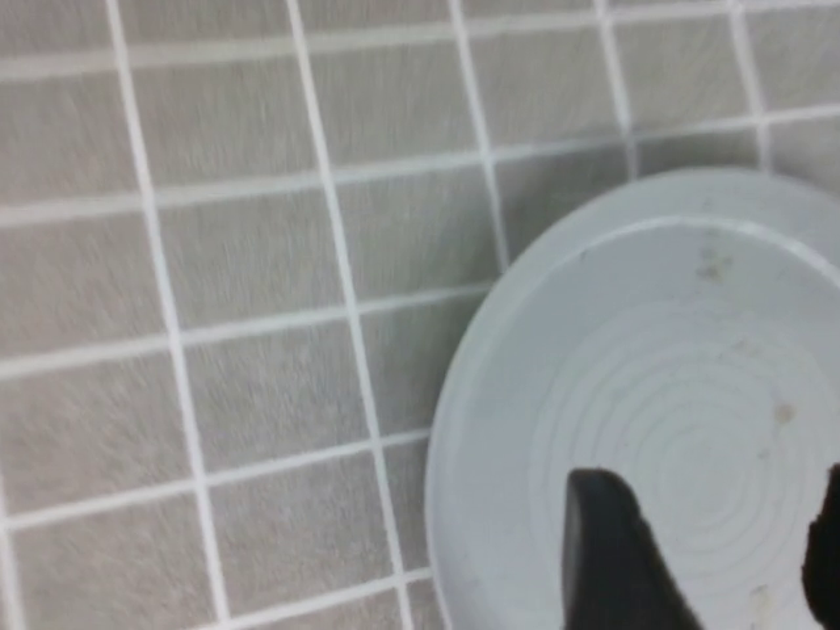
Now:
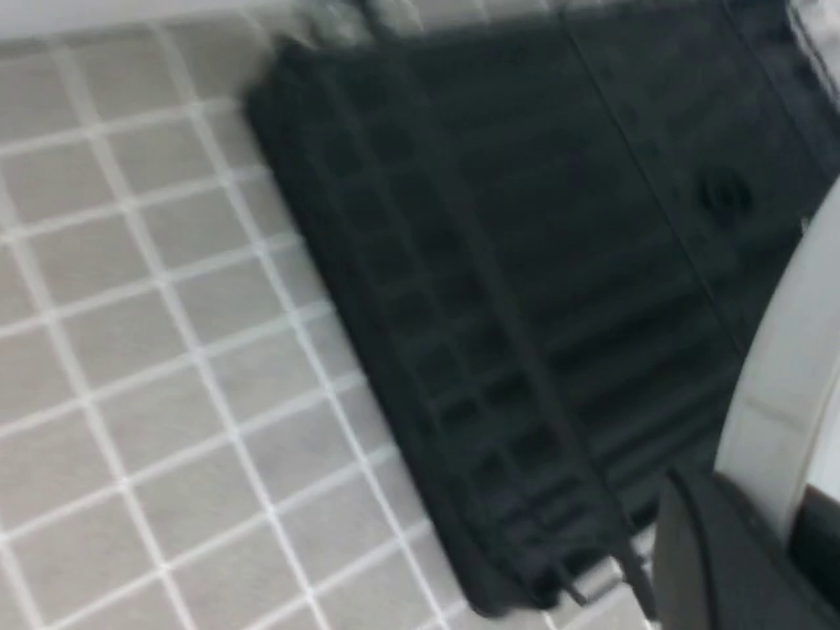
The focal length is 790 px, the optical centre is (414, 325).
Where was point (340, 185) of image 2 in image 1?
out of view
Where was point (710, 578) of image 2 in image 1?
on the gripper
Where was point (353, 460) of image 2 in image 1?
out of view
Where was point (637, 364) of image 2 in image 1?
out of view
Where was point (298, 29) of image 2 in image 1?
out of view
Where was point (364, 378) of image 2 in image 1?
out of view
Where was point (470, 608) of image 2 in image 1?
out of view
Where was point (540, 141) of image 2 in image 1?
out of view
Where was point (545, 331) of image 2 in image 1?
out of view
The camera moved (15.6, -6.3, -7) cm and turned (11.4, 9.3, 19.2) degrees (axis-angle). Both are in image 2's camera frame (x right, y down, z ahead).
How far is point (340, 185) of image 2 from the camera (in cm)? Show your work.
Same point in image 1: out of view, so can't triangulate
Depth ~ 41.8 cm
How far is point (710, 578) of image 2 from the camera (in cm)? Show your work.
Same point in image 1: it moves with the camera, so can't triangulate
Depth ~ 8.2 cm
